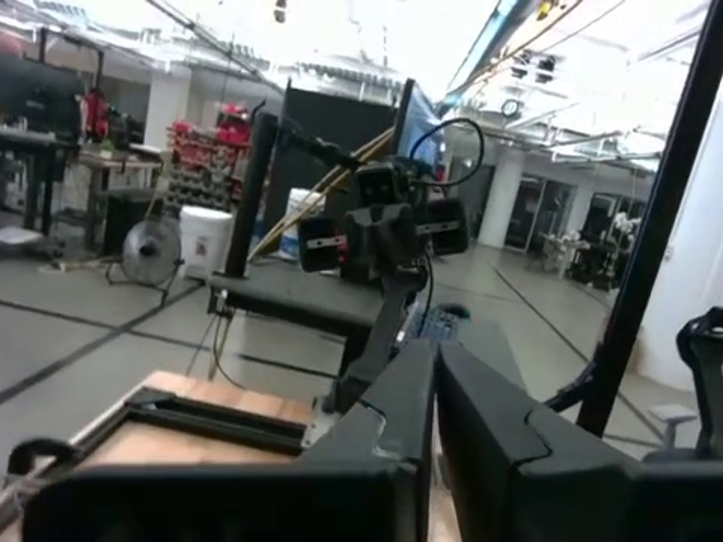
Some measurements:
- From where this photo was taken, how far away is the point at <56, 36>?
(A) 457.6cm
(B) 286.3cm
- (A)
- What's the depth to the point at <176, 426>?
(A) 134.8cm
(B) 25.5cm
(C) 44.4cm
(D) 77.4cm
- (D)
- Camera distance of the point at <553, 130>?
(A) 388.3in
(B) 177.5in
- (B)
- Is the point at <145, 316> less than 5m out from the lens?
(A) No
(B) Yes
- (B)
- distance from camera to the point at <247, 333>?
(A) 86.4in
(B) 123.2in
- (B)
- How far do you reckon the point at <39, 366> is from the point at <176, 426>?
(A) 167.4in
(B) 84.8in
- (B)
